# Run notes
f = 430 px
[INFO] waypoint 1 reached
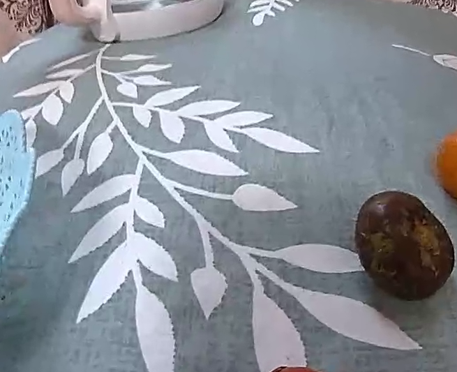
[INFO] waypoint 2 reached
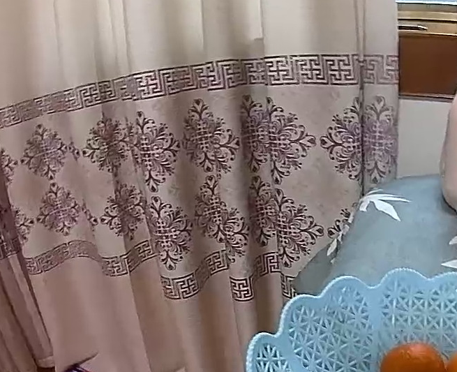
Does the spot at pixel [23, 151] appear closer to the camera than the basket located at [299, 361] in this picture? No
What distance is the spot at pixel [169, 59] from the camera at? 73.9 cm
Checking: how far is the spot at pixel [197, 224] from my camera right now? 84.0 cm
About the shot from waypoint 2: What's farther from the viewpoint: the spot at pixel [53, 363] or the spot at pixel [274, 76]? The spot at pixel [53, 363]
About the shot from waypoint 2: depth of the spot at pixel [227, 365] 94.8 cm
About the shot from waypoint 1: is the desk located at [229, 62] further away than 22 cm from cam Yes
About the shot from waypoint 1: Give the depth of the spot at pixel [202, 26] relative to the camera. 40.3 cm
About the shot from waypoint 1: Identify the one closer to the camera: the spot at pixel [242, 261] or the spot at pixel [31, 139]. The spot at pixel [242, 261]
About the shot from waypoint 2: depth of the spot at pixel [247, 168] 76.7 cm
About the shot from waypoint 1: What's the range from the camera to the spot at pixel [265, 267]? 16.4 cm
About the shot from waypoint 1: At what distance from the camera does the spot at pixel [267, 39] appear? 36.3 cm
